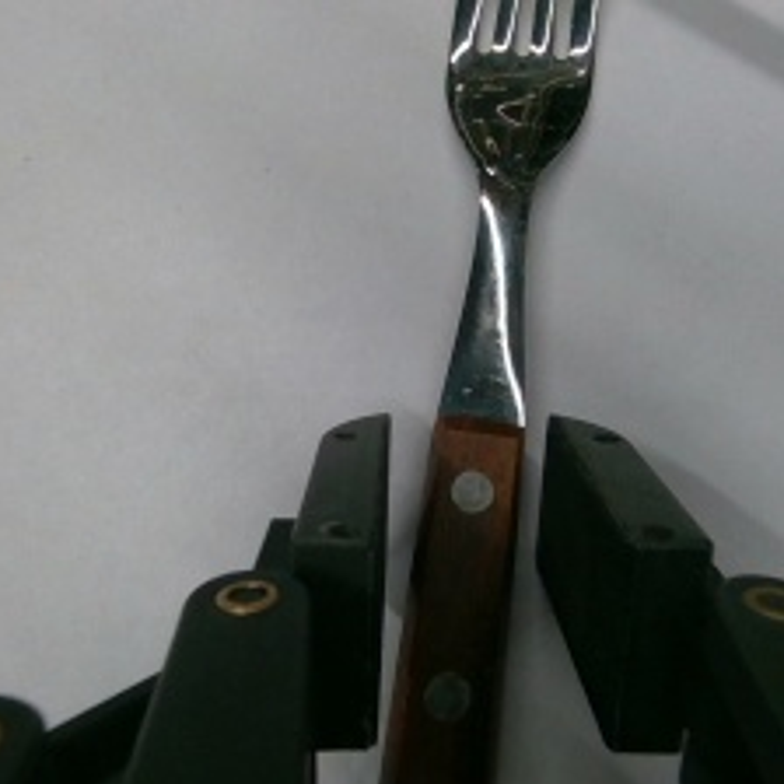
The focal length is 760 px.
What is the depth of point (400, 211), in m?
0.124
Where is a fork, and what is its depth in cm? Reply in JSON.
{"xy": [519, 85], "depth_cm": 12.7}
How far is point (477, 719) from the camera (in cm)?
8.5
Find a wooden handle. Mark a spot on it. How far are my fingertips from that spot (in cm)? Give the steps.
Where the fingertips would meet: pixel (451, 463), depth ~ 11.2 cm
Wooden handle: pixel (449, 659), depth ~ 8.6 cm
Forward = object depth - fingertip depth = 8.6 - 11.2 = -2.6 cm
Right of the fingertips ~ -0.2 cm
Down from the fingertips ~ 2.1 cm
Total distance = sqrt(forward**2 + right**2 + down**2) = sqrt((-2.6)**2 + (-0.2)**2 + 2.1**2) = 3.3 cm
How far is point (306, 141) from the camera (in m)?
0.129
